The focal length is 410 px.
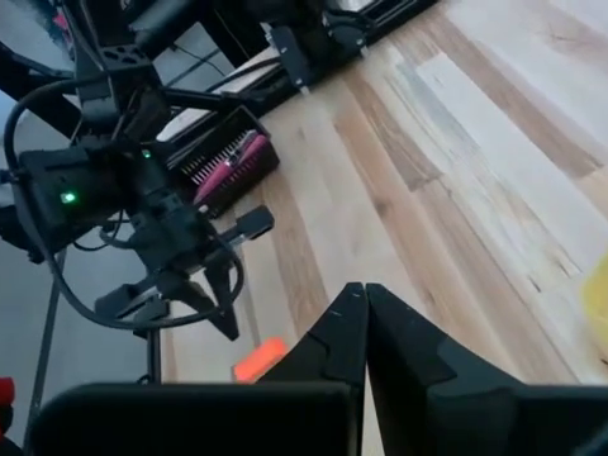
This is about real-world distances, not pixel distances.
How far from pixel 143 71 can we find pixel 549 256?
1.318ft

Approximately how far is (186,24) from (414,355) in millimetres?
1077

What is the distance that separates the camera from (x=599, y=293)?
1.026 feet

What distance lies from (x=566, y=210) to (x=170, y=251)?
36.1 cm

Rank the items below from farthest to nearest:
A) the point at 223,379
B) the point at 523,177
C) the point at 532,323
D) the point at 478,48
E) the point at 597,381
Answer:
1. the point at 478,48
2. the point at 223,379
3. the point at 523,177
4. the point at 532,323
5. the point at 597,381

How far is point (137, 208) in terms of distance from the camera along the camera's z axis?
391mm

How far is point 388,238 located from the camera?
440mm

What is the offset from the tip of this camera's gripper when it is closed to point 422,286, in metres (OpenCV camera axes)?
(0.099, 0.038, 0.286)

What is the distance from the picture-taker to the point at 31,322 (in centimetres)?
241.4

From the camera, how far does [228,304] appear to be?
40.1 centimetres

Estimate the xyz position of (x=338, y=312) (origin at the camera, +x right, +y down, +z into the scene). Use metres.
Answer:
(0.007, 0.017, 0.085)

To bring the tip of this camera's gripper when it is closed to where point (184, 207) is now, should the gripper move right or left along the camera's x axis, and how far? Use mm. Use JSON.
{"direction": "left", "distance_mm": 126}

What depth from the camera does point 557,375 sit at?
0.30 meters

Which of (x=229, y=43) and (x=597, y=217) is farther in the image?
(x=229, y=43)

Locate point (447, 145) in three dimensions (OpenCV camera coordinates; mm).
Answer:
(165, -95, 463)

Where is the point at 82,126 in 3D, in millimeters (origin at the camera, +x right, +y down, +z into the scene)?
(-211, -97, 403)

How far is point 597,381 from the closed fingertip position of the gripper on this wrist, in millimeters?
286

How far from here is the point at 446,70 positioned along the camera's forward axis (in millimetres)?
523

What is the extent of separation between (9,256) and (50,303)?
2.760 feet

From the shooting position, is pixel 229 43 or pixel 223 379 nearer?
pixel 223 379

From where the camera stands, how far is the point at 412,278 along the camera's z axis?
0.40 metres

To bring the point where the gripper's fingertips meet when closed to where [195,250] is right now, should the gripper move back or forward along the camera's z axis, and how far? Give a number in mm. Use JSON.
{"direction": "forward", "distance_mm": 268}

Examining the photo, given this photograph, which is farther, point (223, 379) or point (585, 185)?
point (223, 379)

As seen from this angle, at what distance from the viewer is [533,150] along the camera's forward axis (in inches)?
15.99

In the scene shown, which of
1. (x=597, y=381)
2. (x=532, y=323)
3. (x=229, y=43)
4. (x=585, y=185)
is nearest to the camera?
(x=597, y=381)

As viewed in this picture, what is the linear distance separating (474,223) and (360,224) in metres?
0.12

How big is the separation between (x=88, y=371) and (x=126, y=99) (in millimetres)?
1971
